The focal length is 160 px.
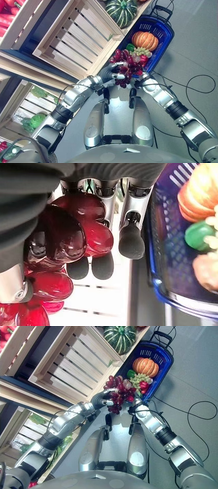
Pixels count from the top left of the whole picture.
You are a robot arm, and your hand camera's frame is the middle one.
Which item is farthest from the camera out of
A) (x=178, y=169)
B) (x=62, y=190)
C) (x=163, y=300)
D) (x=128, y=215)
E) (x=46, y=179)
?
(x=178, y=169)

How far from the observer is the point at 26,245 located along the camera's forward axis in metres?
0.084

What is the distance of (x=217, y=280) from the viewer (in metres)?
0.420

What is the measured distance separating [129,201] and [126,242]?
3.2 centimetres

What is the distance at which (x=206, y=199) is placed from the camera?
0.446 metres

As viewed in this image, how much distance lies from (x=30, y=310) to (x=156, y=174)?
0.382ft

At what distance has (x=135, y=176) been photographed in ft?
0.344

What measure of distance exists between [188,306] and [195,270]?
0.502 ft

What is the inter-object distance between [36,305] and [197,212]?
48.7 centimetres

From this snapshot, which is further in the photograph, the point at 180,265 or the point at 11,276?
the point at 180,265

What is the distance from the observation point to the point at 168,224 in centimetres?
50.2

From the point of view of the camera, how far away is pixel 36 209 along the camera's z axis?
0.185 feet

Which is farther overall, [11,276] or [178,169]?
[178,169]

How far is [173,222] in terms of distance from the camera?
1.693 feet

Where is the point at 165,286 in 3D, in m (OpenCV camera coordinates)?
(0.121, 0.093, 0.359)

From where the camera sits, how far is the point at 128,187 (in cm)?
13.0

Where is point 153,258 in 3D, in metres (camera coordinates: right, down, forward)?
(0.104, 0.034, 0.399)
